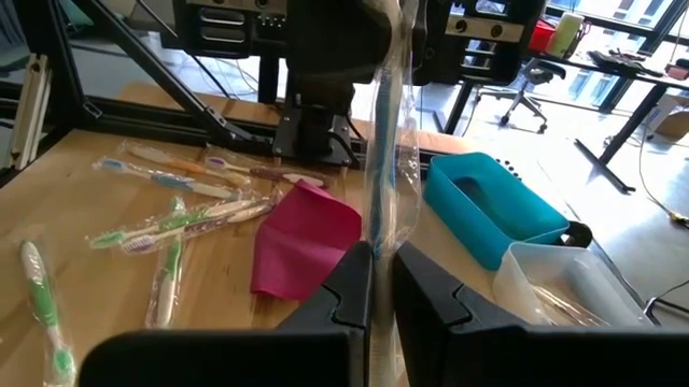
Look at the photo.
From the camera's point of view, which is nearer: the point at (536, 212) or the point at (651, 253)? the point at (536, 212)
quick check: the point at (652, 105) or the point at (390, 92) closer to cam? the point at (390, 92)
Depth of the point at (548, 312) from the viewer? 401 millimeters
When you look at this picture and think about how far things are from the camera, which would you say is nearer, the point at (669, 39) or the point at (176, 161)? the point at (176, 161)
